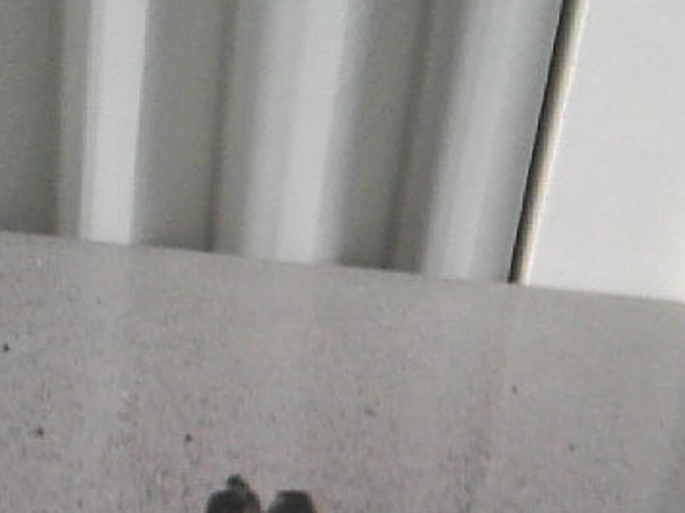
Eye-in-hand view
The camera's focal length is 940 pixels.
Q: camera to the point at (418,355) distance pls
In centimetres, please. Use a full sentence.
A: The distance between the lens and the point at (418,355) is 51.4 centimetres.
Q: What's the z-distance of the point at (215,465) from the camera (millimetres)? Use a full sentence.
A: The point at (215,465) lies at roughly 363 millimetres from the camera.
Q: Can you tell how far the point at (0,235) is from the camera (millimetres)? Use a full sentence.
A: From where the picture was taken, the point at (0,235) is about 632 millimetres away.
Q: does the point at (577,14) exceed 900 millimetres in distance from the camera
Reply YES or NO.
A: NO
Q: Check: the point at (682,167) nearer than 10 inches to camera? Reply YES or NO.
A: NO
